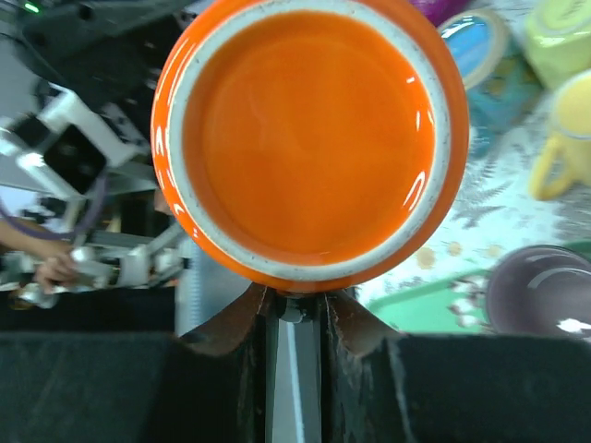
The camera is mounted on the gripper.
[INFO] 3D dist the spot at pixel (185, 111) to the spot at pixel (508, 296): 12.6 inches.
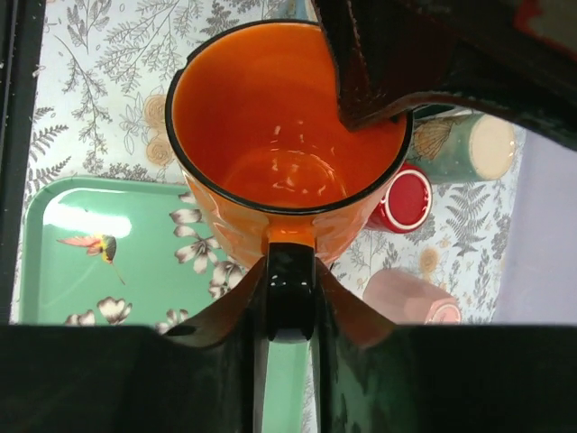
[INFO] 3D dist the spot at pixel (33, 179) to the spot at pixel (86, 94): 3.8 inches.
